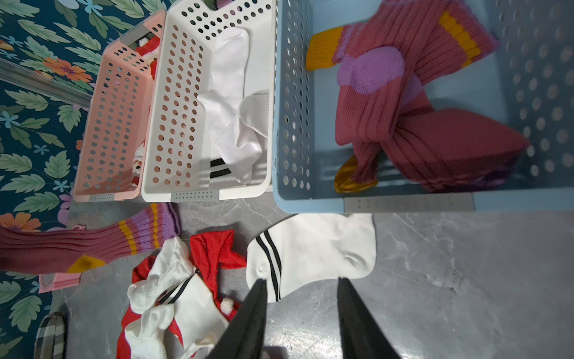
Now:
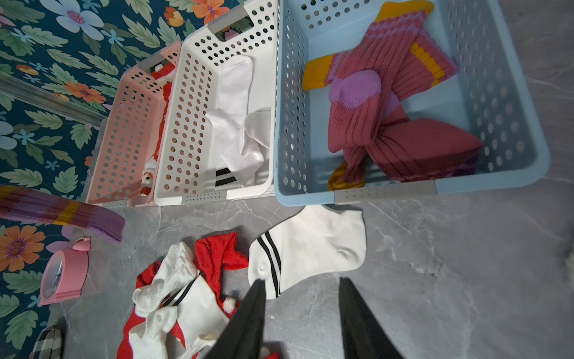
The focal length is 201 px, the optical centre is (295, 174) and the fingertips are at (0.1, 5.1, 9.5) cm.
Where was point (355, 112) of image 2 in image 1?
[370, 99]
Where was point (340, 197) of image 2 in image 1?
[351, 206]
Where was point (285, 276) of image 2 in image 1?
[285, 280]
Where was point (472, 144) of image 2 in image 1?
[515, 145]
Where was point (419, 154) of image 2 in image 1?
[447, 155]
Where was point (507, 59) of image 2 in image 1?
out of view
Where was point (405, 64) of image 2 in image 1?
[432, 39]
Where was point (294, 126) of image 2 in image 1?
[295, 115]
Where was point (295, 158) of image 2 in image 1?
[297, 152]
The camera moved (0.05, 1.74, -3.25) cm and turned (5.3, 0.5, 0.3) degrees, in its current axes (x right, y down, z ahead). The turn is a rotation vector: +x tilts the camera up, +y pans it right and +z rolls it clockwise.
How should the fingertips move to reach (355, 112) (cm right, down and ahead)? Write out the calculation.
Match in image 1: (370, 99)
Lens distortion: small
With the camera's turn undone = (370, 99) rotated by (-5.3, -0.5, -0.3) degrees = (366, 119)
Disparity in x = 366 - 355 = 11 px
Pixels from centre = 366 - 295 = 71 px
Depth = (focal length × move right - pixels from centre × move ahead) / disparity = (201 × 0.05 - 71 × (-3.25)) / 11 = (10.05 - (-230.75)) / 11 = 240.8 / 11 = 21.9 cm
Right of the camera ≈ 6.5 cm
Down from the camera ≈ -6.3 cm
Offset = (right, down, depth) - fingertips = (6.5, -6.3, 21.9) - (0.1, 5.1, 9.5) = (6.4, -11.4, 12.4) cm
If I closed now, would that point be between the fingertips? no
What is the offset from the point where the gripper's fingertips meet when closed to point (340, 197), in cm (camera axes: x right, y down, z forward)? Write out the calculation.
Match in image 1: (351, 206)
Lens distortion: small
With the camera's turn undone = (351, 206) rotated by (-5.3, -0.5, -0.3) degrees = (350, 225)
Disparity in y = 225 - 197 = 28 px
Pixels from centre = 225 - 174 = 51 px
Depth = (focal length × move down - pixels from centre × move ahead) / disparity = (201 × 1.74 - 51 × (-3.25)) / 28 = (349.74 - (-165.75)) / 28 = 515.49 / 28 = 18.4 cm
Right of the camera ≈ 4.1 cm
Down from the camera ≈ 1.9 cm
Offset = (right, down, depth) - fingertips = (4.1, 1.9, 18.4) - (0.1, 5.1, 9.5) = (4.0, -3.2, 8.9) cm
If I closed now, would that point be between the fingertips? no
